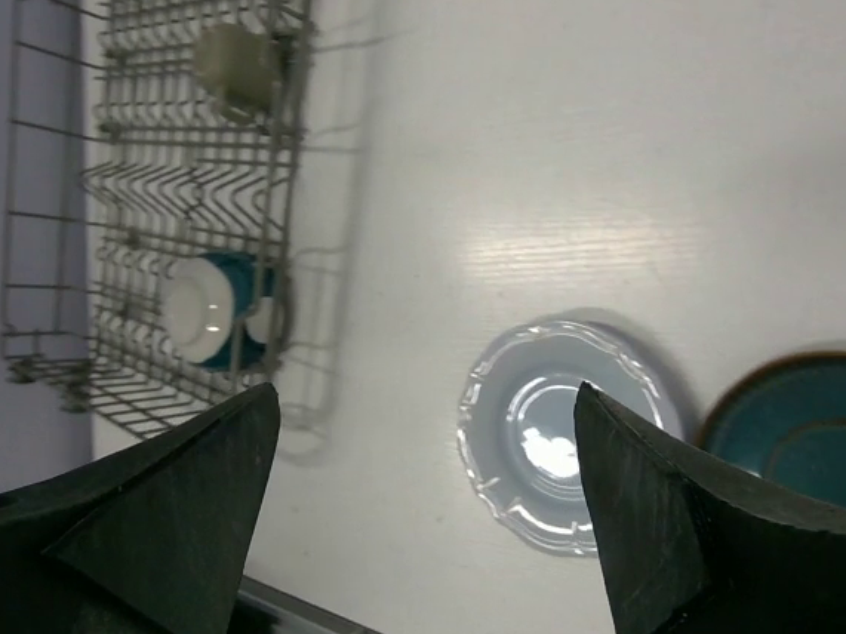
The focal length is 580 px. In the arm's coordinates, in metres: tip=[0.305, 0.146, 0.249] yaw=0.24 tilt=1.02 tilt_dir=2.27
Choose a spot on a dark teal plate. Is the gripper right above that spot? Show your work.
Dark teal plate: pixel (815, 421)
Going straight down, the gripper lands at: (675, 356)
Offset right in the picture ~ 0.071 m
Offset up in the picture ~ -0.031 m
Picture right, in the arm's axes = (cos(yaw), sin(yaw)) = (cos(0.24), sin(0.24)) = (0.971, 0.238)
Picture up, in the arm's axes = (-sin(yaw), cos(yaw)) = (-0.238, 0.971)
Move = offset right * picture right + offset up * picture up = 0.071 * (0.971, 0.238) + (-0.031) * (-0.238, 0.971) = (0.076, -0.013) m
New position = tip + move = (0.305, 0.146) + (0.076, -0.013) = (0.381, 0.133) m
Distance to move = sqrt(0.076**2 + (-0.013)**2) = 0.077 m
Lined up (within 0.02 m)? 0.077 >= 0.02, so no
